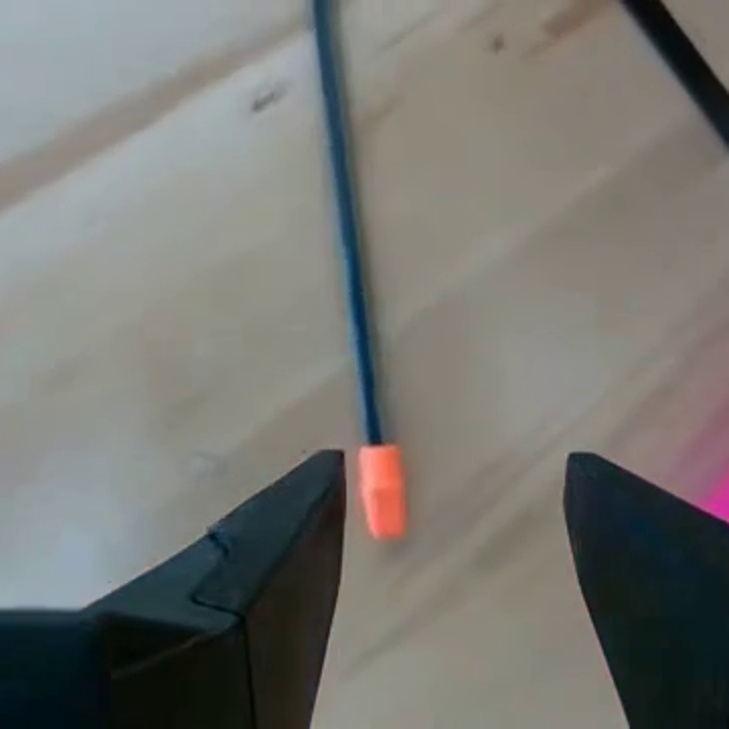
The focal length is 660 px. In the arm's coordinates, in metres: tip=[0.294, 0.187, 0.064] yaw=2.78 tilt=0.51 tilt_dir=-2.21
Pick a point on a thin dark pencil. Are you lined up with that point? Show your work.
Thin dark pencil: pixel (351, 264)
Where the gripper would land: (405, 478)
Gap right in the picture ≈ -0.015 m
Gap up in the picture ≈ 0.060 m
Picture right, in the arm's axes = (cos(yaw), sin(yaw)) = (cos(2.78), sin(2.78)) = (-0.935, 0.354)
Picture up, in the arm's axes = (-sin(yaw), cos(yaw)) = (-0.354, -0.935)
Move = gap right × picture right + gap up × picture up = -0.015 × (-0.935, 0.354) + 0.060 × (-0.354, -0.935) = (-0.007, -0.061) m
New position = tip + move = (0.294, 0.187) + (-0.007, -0.061) = (0.287, 0.126) m
Distance to move = √((-0.007)² + (-0.061)²) = 0.061 m
Lined up (within 0.02 m)? 0.061 ≥ 0.02, so no
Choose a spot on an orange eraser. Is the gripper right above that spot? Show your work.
Orange eraser: pixel (377, 493)
Where the gripper would land: (405, 478)
Gap right in the picture ≈ -0.008 m
Gap up in the picture ≈ -0.004 m
Picture right, in the arm's axes = (cos(yaw), sin(yaw)) = (cos(2.78), sin(2.78)) = (-0.935, 0.354)
Picture up, in the arm's axes = (-sin(yaw), cos(yaw)) = (-0.354, -0.935)
Move = gap right × picture right + gap up × picture up = -0.008 × (-0.935, 0.354) + (-0.004) × (-0.354, -0.935) = (0.009, 0.001) m
New position = tip + move = (0.294, 0.187) + (0.009, 0.001) = (0.303, 0.188) m
Distance to move = √(0.009² + 0.001²) = 0.009 m
Lined up (within 0.02 m)? 0.009 < 0.02, so yes
